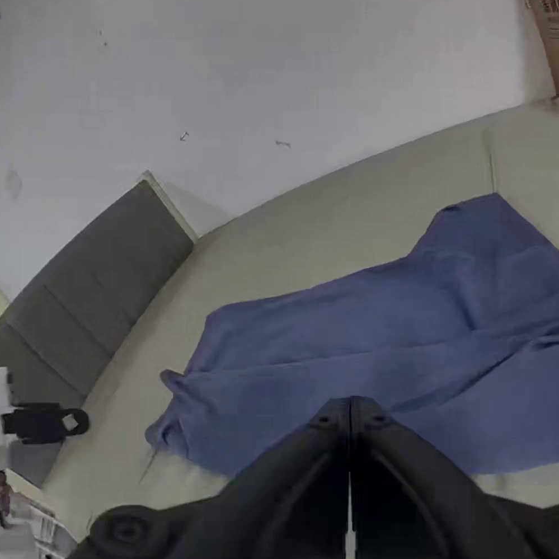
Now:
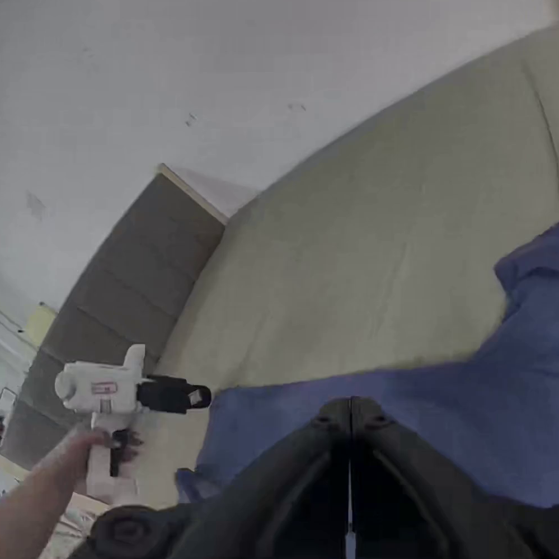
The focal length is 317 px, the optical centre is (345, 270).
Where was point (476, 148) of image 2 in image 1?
[431, 199]
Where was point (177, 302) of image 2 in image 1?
[138, 306]
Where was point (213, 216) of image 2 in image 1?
[185, 232]
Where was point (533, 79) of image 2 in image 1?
[490, 148]
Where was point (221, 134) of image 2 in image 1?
[209, 156]
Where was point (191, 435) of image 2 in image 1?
[142, 421]
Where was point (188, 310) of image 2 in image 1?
[149, 314]
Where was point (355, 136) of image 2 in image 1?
[329, 180]
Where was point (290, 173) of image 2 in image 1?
[264, 204]
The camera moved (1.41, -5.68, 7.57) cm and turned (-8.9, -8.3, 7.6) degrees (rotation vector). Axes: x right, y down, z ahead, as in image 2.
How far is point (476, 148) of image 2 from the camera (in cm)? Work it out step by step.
In image 1: (431, 199)
Lens distortion: too large to triangulate
Depth ≈ 46.0 cm
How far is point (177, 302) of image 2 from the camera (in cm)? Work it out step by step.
In image 1: (138, 306)
Lens distortion: too large to triangulate
Depth ≈ 98.0 cm
